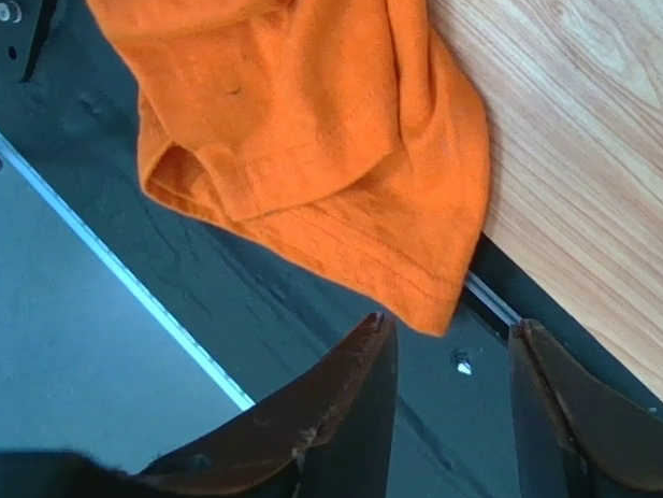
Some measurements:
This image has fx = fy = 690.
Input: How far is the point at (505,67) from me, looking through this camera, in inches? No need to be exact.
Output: Looks like 9 in.
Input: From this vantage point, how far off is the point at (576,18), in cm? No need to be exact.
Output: 20 cm, roughly.
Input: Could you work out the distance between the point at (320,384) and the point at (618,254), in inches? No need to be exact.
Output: ~6 in
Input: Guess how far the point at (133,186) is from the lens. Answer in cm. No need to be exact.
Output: It's roughly 34 cm from the lens.
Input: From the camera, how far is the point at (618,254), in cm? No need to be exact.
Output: It's about 21 cm away.
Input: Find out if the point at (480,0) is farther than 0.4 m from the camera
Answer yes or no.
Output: no
